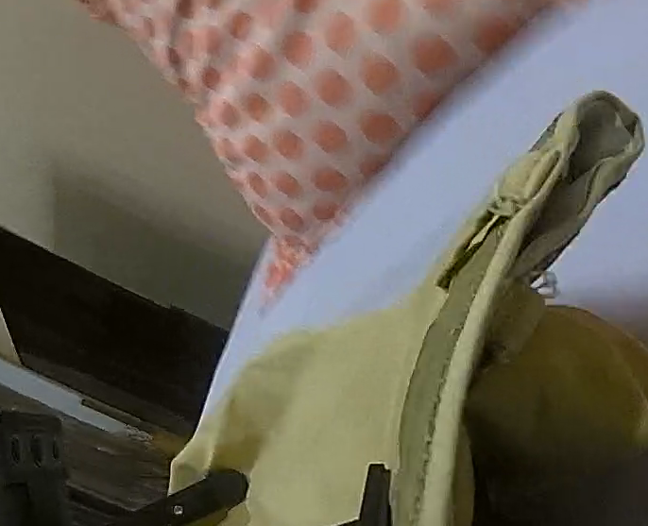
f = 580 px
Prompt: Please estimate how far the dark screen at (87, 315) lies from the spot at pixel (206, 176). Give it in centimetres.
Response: 45.9 centimetres

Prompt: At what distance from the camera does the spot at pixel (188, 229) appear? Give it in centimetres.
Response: 107.2 centimetres

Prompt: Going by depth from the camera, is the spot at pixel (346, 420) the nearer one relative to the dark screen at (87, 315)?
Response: yes

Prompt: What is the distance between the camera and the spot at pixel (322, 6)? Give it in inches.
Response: 15.4 inches

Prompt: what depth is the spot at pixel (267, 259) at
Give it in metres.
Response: 0.757 metres

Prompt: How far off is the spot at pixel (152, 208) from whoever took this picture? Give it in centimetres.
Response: 104.1 centimetres

